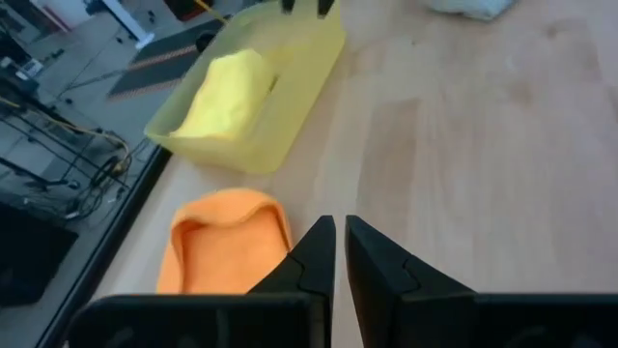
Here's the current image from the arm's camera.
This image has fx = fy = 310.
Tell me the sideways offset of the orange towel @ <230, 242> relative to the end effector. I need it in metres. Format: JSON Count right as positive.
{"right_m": -0.081}
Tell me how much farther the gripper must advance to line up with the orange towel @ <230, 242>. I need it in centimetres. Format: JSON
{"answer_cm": 13.8}
